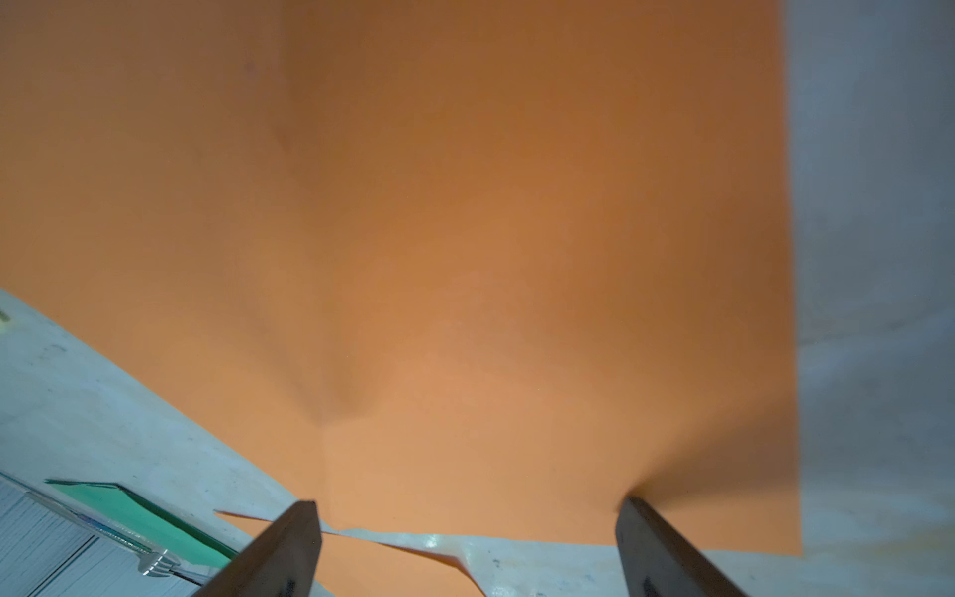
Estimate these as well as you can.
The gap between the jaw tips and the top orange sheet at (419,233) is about 7 cm.
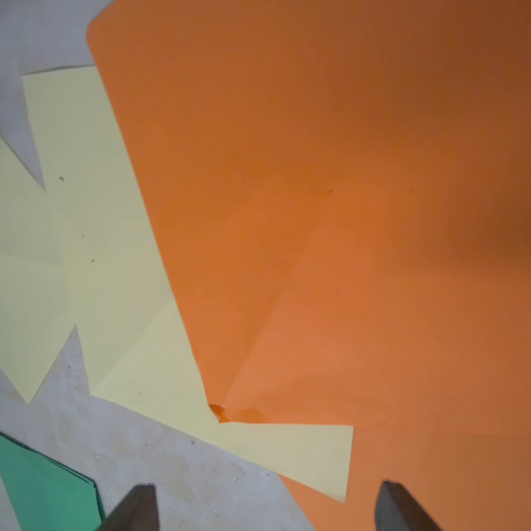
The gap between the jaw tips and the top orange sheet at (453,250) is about 9 cm.
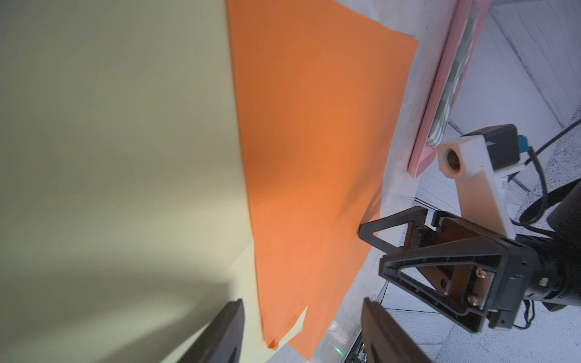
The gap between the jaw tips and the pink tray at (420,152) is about 31 cm.
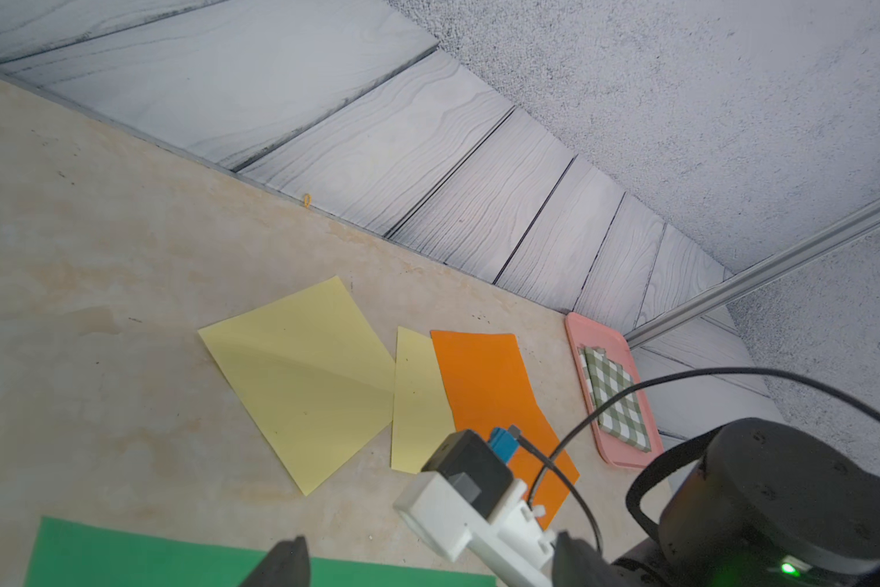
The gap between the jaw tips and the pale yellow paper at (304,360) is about 37 cm.
